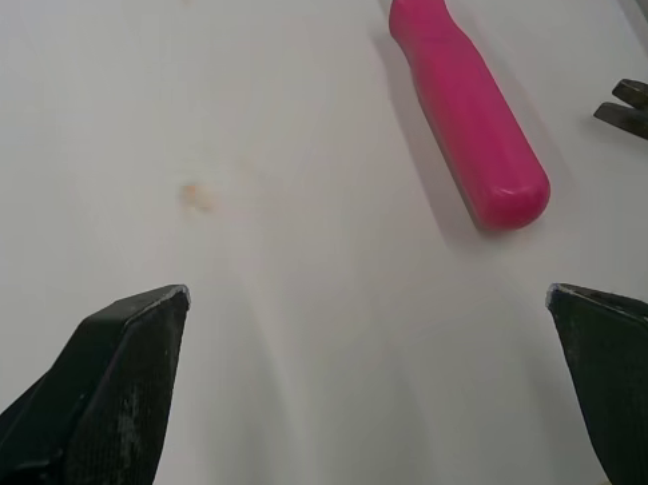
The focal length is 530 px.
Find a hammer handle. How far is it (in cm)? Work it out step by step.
Pixel: (500, 175)
Edges: (430, 124), (499, 90)
Size in pixels = sqrt((499 - 430)**2 + (124 - 90)**2) = 77 px
Real size ~ 2.2 cm
Depth = focal length * real size / size in pixels = 530 * 2.2 / 77 = 15.1 cm
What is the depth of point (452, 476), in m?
0.14
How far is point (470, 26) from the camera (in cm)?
18.6
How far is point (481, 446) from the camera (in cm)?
14.1
